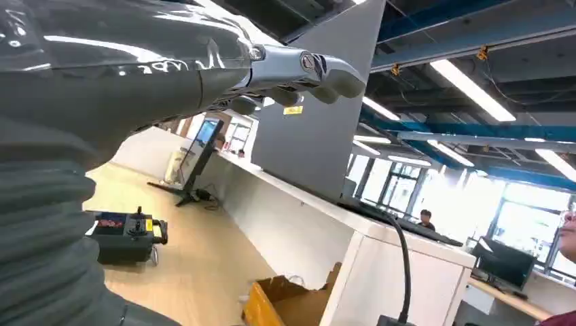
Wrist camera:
What's the 3D distance the point at column 126, row 219 to the point at column 380, row 224? Round it.
=> 0.55 m.
How far is the point at column 121, row 288 away from the point at column 358, row 57? Round it.
=> 0.55 m.
I'm checking: the point at column 119, row 219 further than 1 m from the camera? Yes or no?
=> No.
How much more distant from the viewpoint is the point at column 126, row 219 than the point at column 380, row 224? Round it.
=> 0.26 m.
Compute the depth of the point at column 121, row 288 in camera coordinates. Round it.
=> 0.52 m.
